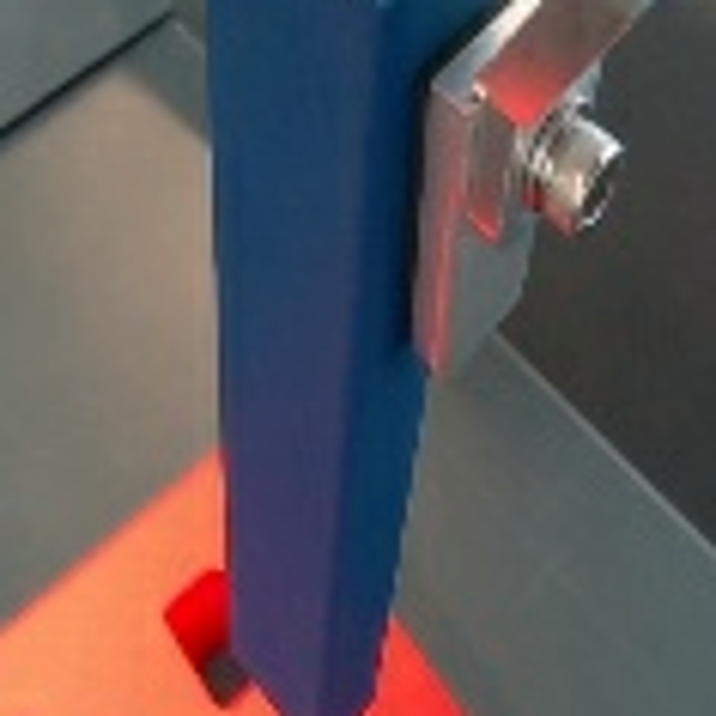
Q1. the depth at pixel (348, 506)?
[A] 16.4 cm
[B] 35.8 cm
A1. A

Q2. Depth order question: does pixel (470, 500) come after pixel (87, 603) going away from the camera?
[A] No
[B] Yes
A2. B

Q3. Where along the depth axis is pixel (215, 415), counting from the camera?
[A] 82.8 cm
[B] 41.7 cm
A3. B

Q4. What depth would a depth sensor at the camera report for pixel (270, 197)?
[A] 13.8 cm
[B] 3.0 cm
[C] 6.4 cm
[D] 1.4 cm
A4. A

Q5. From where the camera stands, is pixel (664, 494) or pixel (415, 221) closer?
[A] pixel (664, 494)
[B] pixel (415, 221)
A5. B

